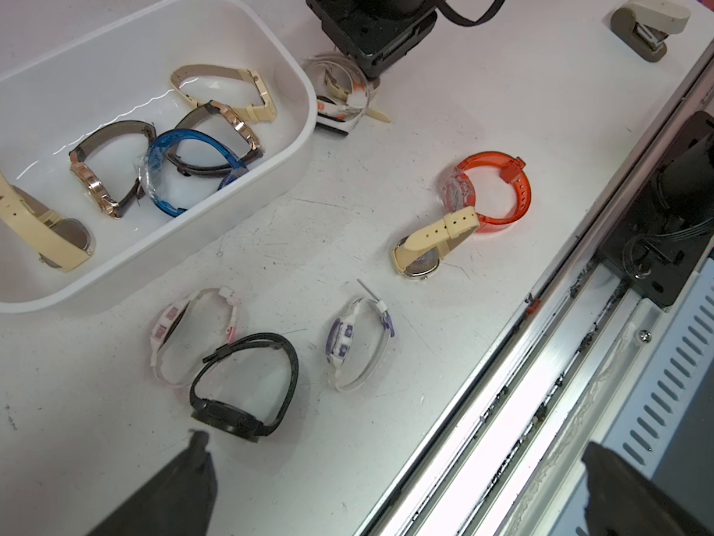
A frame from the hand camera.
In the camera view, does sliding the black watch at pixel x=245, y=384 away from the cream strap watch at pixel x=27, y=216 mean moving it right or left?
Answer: right
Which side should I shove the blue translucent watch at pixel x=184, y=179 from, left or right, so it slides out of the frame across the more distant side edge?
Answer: left
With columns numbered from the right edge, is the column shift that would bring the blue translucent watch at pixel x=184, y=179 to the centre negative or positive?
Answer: negative
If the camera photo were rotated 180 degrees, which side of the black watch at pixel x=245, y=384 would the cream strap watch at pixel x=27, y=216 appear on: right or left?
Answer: right
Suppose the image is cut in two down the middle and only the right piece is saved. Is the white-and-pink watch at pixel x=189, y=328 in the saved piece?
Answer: no
